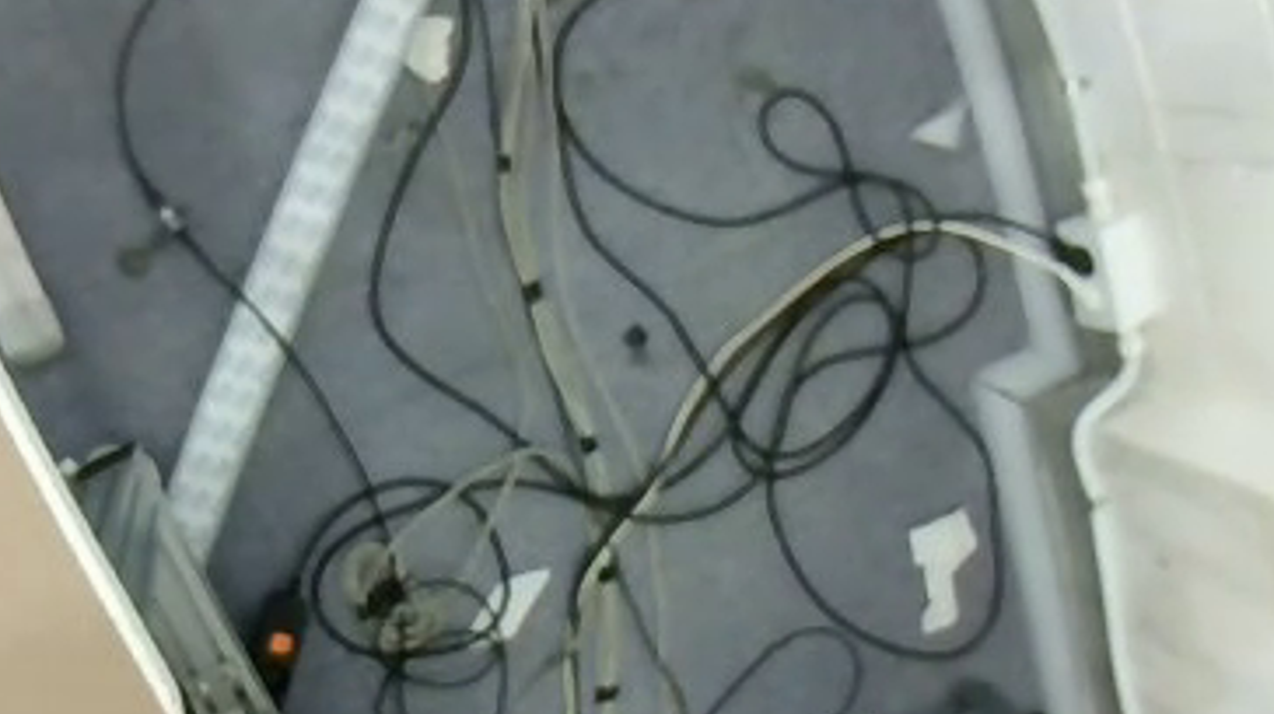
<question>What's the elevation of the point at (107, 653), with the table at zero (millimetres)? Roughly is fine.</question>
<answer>0 millimeters</answer>
